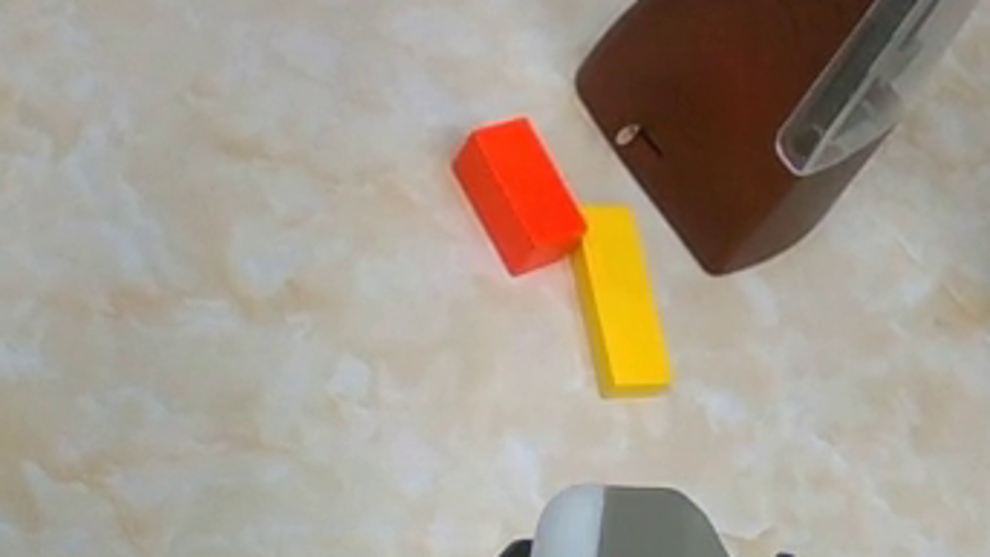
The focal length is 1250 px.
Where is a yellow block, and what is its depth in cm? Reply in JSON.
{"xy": [607, 261], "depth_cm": 47.5}
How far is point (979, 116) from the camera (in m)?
0.63
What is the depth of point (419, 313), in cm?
44.6
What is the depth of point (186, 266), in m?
0.41
